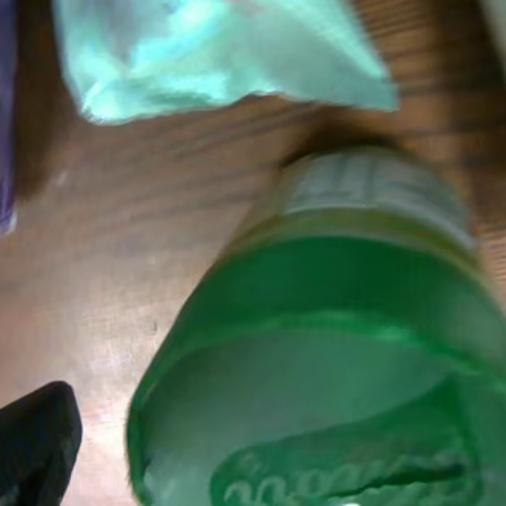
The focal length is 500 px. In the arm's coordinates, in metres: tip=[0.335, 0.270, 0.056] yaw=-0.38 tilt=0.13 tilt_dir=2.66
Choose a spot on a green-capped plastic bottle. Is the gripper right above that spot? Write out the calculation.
Green-capped plastic bottle: pixel (332, 397)
Spot straight below the gripper: (322, 412)
Error right in the image ≈ 0.004 m
Error up in the image ≈ 0.017 m
Image right, in the arm's axes = (cos(yaw), sin(yaw)) = (cos(-0.38), sin(-0.38)) = (0.929, -0.371)
Image up, in the arm's axes = (-sin(yaw), cos(yaw)) = (0.371, 0.929)
Move = error right * image right + error up * image up = 0.004 * (0.929, -0.371) + 0.017 * (0.371, 0.929) = (0.010, 0.014) m
New position = tip + move = (0.335, 0.270) + (0.010, 0.014) = (0.345, 0.284) m
Length of the move = sqrt(0.010^2 + 0.014^2) = 0.017 m
Lined up (within 0.02 m)? 0.017 < 0.02, so yes
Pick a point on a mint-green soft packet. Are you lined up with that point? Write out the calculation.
Mint-green soft packet: pixel (196, 29)
Spot straight below the gripper: (322, 412)
Error right in the image ≈ -0.027 m
Error up in the image ≈ 0.067 m
Image right, in the arm's axes = (cos(yaw), sin(yaw)) = (cos(-0.38), sin(-0.38)) = (0.929, -0.371)
Image up, in the arm's axes = (-sin(yaw), cos(yaw)) = (0.371, 0.929)
Move = error right * image right + error up * image up = -0.027 * (0.929, -0.371) + 0.067 * (0.371, 0.929) = (0.000, 0.072) m
New position = tip + move = (0.335, 0.270) + (0.000, 0.072) = (0.335, 0.342) m
Length of the move = sqrt(0.000^2 + 0.072^2) = 0.072 m
Lined up (within 0.02 m)? 0.072 >= 0.02, so no
